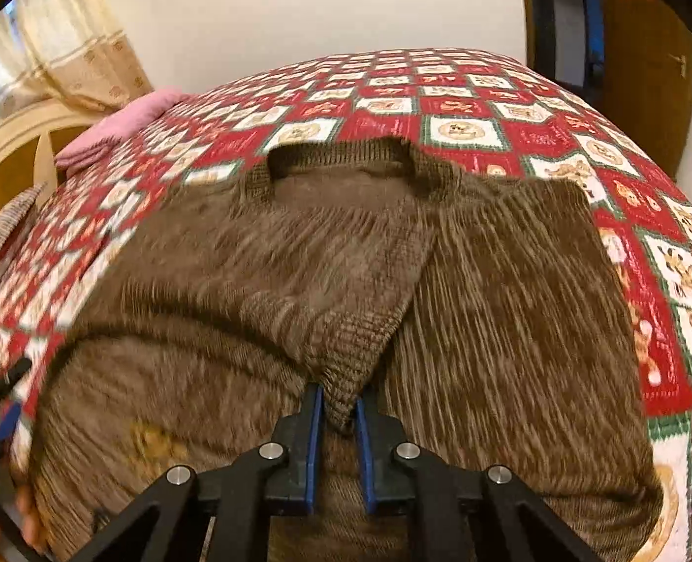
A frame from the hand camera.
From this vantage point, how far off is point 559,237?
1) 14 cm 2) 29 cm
1
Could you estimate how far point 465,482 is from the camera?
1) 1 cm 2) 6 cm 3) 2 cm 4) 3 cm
2
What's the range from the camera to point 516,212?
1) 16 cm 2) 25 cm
1
